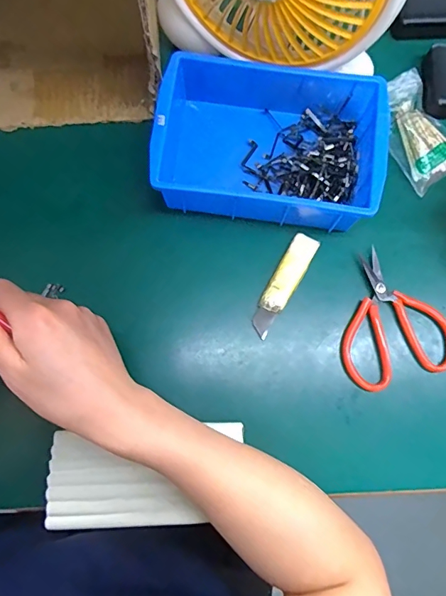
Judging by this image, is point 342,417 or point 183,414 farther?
point 342,417

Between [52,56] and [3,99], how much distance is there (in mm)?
73

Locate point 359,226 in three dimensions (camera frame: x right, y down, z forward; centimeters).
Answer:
(13.4, -7.0, 43.2)

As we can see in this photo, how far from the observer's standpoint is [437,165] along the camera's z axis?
17.07 inches

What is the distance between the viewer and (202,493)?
1.010 feet

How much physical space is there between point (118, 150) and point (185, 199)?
0.341 ft

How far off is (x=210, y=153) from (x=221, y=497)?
31.3 cm

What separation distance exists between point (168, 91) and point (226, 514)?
0.351 meters

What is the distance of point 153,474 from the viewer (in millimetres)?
384

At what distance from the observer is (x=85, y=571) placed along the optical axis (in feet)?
1.040

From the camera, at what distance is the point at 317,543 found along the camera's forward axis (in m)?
0.324

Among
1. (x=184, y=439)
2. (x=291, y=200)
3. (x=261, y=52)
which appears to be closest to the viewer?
(x=184, y=439)

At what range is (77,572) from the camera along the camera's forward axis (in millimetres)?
313

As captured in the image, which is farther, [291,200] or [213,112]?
[213,112]

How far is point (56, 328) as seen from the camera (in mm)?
287

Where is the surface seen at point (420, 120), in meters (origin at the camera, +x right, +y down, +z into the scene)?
(0.198, -0.178, 0.441)

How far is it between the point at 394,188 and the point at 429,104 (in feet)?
0.341

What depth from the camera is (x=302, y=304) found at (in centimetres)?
41.6

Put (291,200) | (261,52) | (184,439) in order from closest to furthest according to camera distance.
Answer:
(184,439) → (291,200) → (261,52)

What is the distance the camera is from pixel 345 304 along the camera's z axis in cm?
41.8

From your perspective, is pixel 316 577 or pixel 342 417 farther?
pixel 342 417

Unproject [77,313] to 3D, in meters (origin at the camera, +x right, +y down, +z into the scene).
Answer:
(-0.104, 0.011, 0.314)

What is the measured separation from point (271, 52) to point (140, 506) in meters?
0.428
